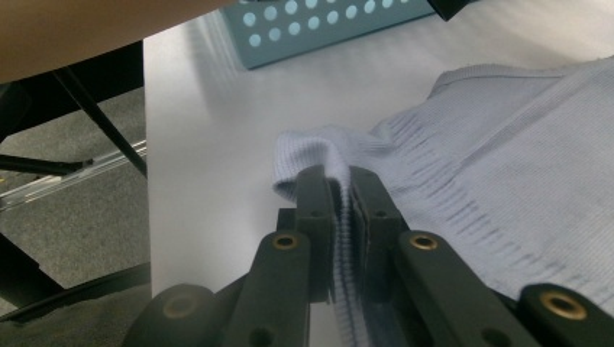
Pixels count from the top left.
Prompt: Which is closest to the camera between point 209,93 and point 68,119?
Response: point 209,93

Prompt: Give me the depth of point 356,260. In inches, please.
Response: 3.3

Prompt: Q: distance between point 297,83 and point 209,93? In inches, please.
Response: 2.6

